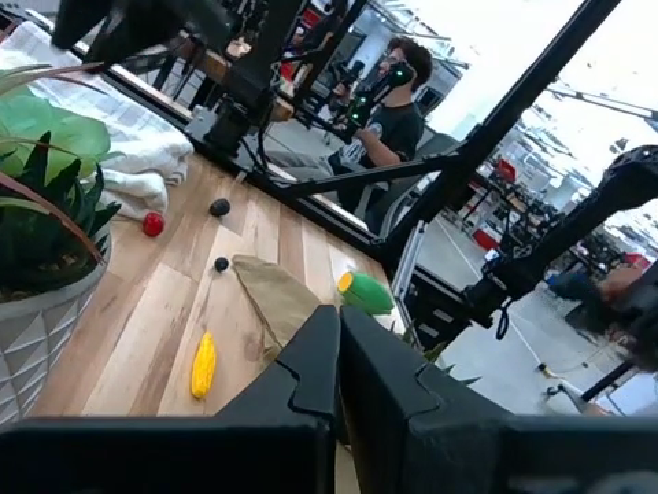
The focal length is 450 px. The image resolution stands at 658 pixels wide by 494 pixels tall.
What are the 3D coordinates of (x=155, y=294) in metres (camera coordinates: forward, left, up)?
(0.387, 0.155, -0.042)

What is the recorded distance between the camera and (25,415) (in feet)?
0.662

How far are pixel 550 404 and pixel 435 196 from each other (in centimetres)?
307.6

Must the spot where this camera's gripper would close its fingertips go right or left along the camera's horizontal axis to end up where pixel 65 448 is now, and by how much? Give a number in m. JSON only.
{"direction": "left", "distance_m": 0.025}

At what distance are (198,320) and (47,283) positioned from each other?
0.251 meters

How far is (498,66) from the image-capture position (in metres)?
3.678

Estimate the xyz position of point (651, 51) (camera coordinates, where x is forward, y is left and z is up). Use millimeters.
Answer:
(3405, -2386, 1448)

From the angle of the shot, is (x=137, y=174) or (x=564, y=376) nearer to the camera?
(x=137, y=174)

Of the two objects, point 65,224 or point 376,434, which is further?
point 65,224

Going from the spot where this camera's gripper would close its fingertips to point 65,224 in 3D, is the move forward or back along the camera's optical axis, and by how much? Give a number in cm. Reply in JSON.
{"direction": "forward", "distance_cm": 2.8}

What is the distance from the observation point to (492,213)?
4380mm

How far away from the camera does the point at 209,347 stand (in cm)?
36.3

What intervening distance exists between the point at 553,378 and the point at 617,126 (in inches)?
84.73

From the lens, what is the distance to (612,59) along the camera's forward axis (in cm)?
368.5

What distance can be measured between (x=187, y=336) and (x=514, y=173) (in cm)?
442.6

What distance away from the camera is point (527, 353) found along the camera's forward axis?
3.822m

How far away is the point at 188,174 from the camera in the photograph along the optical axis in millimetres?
623

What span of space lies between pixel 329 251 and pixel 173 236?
0.305 metres

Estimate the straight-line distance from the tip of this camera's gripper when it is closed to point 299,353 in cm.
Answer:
3.4

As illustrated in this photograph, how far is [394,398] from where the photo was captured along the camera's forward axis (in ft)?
0.211

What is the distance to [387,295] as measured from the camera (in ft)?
2.070

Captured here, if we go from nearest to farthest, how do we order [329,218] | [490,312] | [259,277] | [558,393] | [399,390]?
1. [399,390]
2. [259,277]
3. [329,218]
4. [490,312]
5. [558,393]

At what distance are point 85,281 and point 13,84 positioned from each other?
7.0 cm

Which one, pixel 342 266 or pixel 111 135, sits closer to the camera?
pixel 111 135

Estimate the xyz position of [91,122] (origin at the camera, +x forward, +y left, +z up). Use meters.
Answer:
(0.208, 0.115, 0.060)

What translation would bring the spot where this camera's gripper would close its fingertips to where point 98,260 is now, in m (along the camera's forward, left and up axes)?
(0.043, 0.086, 0.015)

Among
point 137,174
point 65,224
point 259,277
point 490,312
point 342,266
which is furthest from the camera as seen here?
point 490,312
